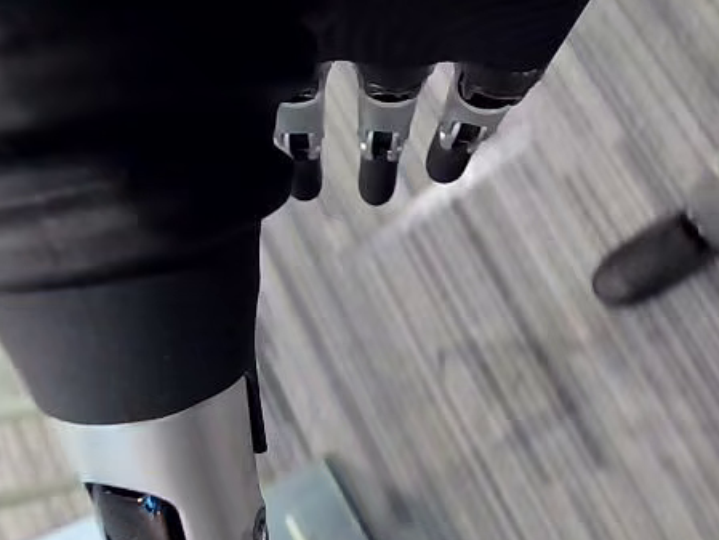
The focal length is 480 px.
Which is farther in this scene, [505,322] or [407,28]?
[505,322]

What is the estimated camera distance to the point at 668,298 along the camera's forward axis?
559 millimetres

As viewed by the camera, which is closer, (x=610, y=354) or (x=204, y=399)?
(x=204, y=399)

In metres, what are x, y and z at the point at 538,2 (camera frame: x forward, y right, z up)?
(0.081, 0.028, 0.041)

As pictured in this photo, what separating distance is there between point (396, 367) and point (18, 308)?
0.681 metres

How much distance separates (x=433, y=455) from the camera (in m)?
0.686

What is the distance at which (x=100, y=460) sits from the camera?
2.32 inches

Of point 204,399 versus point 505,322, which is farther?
point 505,322

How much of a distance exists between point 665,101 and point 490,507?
0.531 m

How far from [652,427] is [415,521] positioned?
0.346 m

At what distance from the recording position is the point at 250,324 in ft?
0.219

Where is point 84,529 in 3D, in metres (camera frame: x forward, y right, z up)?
(0.501, -0.306, -0.288)

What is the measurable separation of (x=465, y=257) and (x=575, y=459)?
0.287 m

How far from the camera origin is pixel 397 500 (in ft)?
2.348

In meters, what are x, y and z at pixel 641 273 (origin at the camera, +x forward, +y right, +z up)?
(0.546, 0.304, -0.005)

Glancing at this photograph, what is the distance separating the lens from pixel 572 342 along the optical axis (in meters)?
0.603

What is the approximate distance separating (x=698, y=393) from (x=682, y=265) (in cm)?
14.7

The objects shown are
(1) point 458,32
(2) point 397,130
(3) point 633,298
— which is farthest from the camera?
(3) point 633,298

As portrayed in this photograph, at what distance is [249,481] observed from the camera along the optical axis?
7.0 cm

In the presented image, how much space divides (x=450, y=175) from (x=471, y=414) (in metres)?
0.538

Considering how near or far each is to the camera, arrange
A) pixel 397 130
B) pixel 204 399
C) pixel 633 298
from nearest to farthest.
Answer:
pixel 204 399 < pixel 397 130 < pixel 633 298

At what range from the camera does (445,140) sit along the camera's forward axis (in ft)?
0.554

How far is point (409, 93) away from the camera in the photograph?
130mm
